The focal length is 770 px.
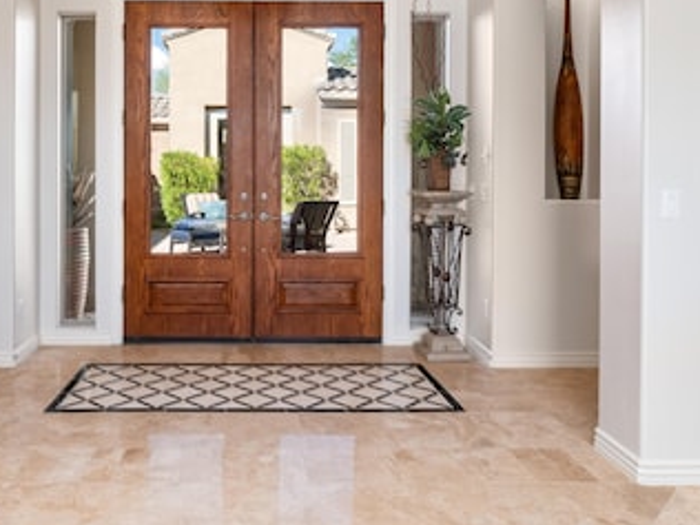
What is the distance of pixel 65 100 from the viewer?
522cm

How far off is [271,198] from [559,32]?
7.48ft

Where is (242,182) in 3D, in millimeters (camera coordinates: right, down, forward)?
(-774, -574, 5443)

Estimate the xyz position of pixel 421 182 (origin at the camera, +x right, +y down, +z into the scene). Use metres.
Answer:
(0.50, -0.58, 5.61)

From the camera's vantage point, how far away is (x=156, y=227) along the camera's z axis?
540 centimetres

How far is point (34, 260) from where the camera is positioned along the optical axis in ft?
16.9

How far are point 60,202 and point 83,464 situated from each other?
8.16 feet

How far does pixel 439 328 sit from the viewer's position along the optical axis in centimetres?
552

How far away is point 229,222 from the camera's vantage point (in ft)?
18.0

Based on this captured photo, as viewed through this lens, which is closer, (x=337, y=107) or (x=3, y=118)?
(x=3, y=118)

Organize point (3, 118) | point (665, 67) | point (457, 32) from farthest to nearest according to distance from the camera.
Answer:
point (457, 32) → point (3, 118) → point (665, 67)

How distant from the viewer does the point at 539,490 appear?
329 centimetres

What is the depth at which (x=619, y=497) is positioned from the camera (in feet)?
10.7

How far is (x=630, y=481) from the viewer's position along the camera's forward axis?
3.43 metres

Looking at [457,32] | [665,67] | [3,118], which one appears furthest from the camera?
[457,32]

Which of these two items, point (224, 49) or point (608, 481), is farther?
point (224, 49)

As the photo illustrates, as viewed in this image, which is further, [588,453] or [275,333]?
[275,333]

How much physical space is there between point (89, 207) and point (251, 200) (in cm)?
117

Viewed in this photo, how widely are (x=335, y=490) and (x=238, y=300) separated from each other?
8.53 ft

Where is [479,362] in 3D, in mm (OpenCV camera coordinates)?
(829, 636, 5367)

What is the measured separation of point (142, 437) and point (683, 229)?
8.27ft

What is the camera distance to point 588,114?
543 cm

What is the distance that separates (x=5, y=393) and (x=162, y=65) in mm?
2447
